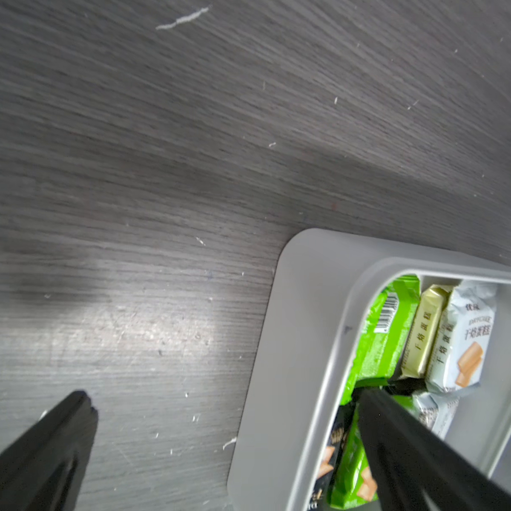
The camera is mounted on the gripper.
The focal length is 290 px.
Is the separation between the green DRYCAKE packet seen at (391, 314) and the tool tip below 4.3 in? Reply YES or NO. NO.
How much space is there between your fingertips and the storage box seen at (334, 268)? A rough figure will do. Approx. 7 cm.
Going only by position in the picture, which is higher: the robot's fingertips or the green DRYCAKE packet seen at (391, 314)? The green DRYCAKE packet seen at (391, 314).
